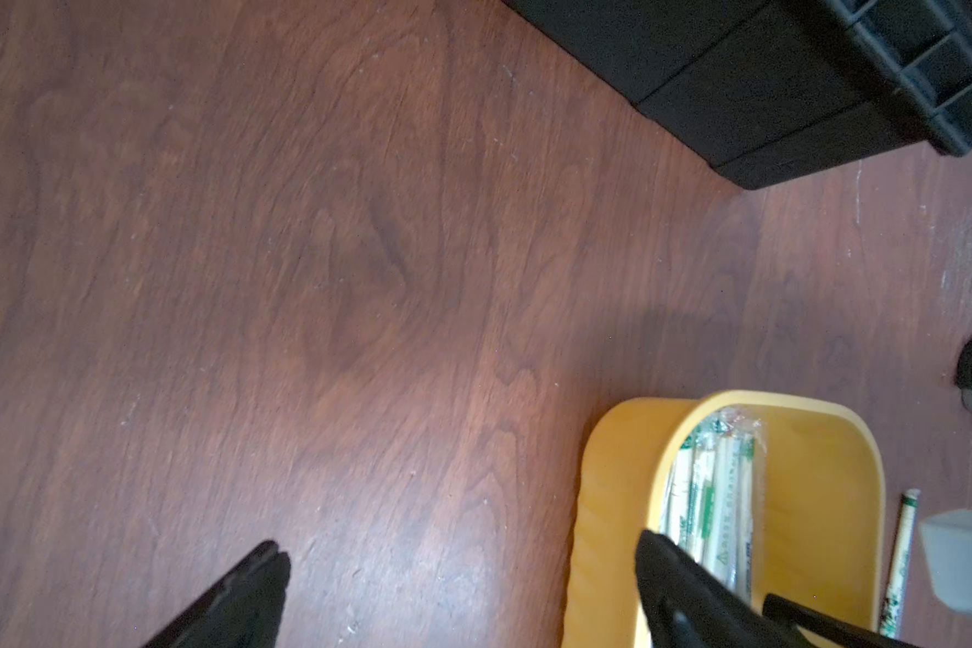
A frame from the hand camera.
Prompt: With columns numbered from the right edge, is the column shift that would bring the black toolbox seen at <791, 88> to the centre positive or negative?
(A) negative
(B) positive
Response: B

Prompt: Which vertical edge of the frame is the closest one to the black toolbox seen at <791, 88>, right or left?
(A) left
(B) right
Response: B

